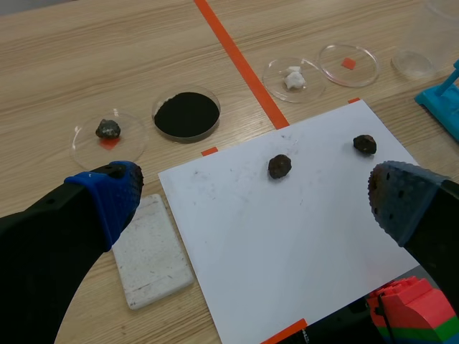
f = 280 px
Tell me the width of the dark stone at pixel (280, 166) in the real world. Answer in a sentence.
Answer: The true width of the dark stone at pixel (280, 166) is 29mm.
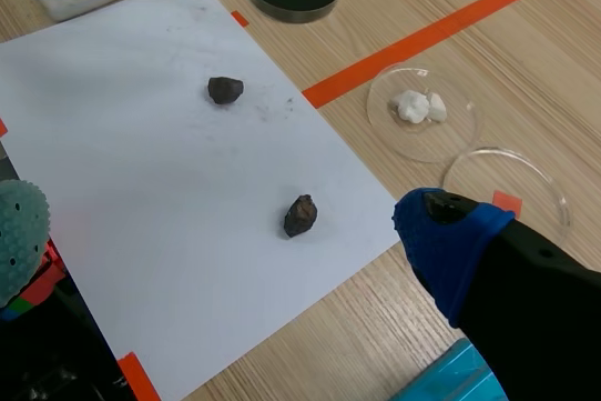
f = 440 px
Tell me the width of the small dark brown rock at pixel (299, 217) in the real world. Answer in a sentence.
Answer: The true width of the small dark brown rock at pixel (299, 217) is 19mm.
